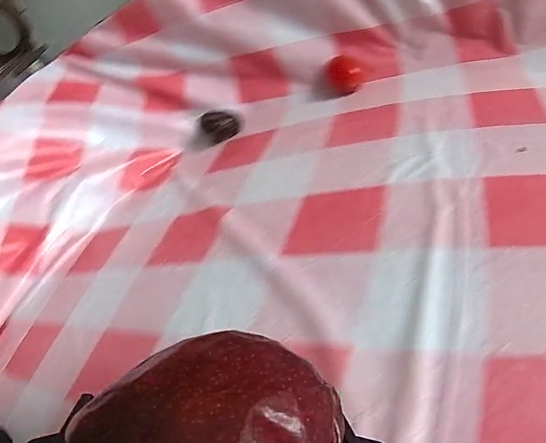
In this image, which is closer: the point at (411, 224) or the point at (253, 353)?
the point at (253, 353)
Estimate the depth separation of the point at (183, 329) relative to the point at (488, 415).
around 9.9 cm
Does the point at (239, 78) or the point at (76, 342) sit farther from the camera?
the point at (239, 78)
